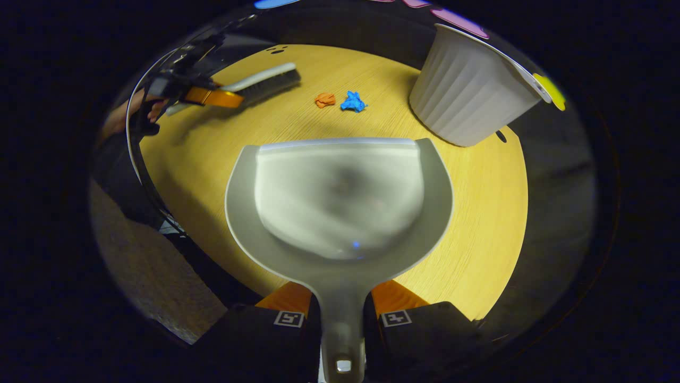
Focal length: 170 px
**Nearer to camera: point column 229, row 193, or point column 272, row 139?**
point column 229, row 193

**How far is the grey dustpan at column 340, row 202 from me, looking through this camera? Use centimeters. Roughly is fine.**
17

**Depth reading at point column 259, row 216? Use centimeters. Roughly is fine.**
17

